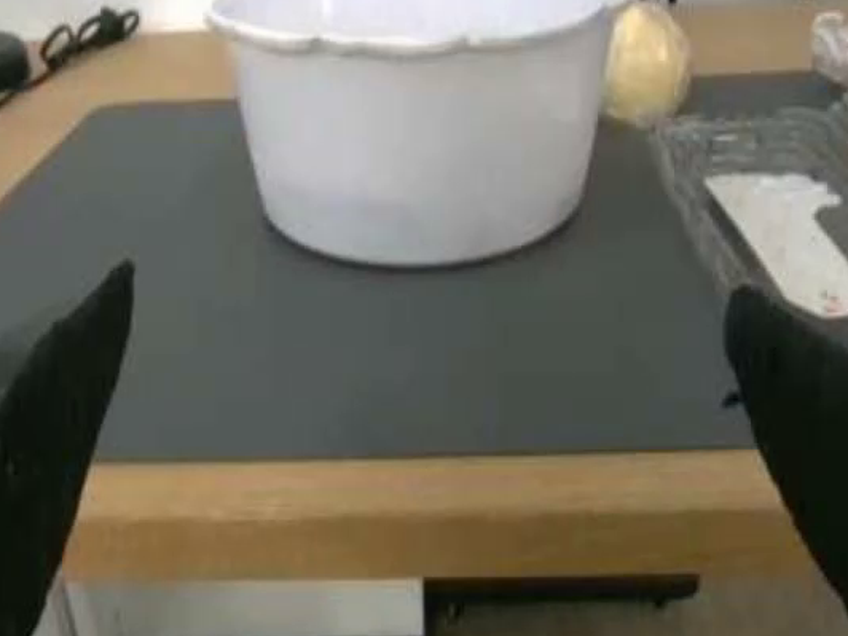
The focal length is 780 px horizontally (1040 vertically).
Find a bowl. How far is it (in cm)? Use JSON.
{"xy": [424, 101], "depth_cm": 33.7}
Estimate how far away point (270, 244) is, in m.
0.415
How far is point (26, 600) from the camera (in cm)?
9.4
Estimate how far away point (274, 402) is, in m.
0.307
